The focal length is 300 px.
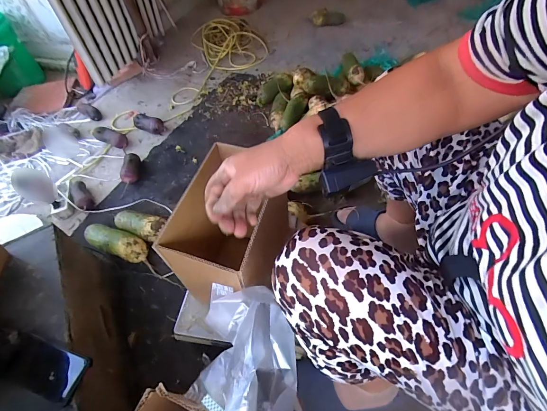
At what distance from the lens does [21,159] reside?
3.737ft

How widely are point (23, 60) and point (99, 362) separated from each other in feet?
4.923

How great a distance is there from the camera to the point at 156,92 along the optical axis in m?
1.289

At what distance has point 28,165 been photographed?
1.130m

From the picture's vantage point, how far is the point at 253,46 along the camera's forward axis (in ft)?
4.389

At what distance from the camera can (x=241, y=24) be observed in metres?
1.376

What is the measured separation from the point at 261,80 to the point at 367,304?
1.101m

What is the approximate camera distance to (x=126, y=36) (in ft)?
4.299

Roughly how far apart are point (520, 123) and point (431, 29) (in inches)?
53.28

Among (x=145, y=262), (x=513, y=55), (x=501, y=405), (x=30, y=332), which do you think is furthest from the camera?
(x=145, y=262)

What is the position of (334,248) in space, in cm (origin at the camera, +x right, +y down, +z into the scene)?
(6.8, 4.8, 33.9)

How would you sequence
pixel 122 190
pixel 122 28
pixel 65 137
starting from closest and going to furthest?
pixel 122 190 < pixel 65 137 < pixel 122 28

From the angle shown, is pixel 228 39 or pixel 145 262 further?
pixel 228 39

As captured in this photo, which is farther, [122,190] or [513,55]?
[122,190]

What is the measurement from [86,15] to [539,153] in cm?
148.4

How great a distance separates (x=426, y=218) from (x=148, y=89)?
124.4 cm

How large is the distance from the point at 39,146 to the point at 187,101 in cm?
58.8

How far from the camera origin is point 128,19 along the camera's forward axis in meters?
1.294

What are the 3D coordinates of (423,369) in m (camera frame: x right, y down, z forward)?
(0.158, 0.173, 0.321)

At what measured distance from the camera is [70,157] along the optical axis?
44.83 inches

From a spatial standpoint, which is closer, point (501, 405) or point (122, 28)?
point (501, 405)

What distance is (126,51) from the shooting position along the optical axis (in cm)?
131.1

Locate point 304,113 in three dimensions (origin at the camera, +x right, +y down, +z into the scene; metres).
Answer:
(0.108, -0.321, 1.060)
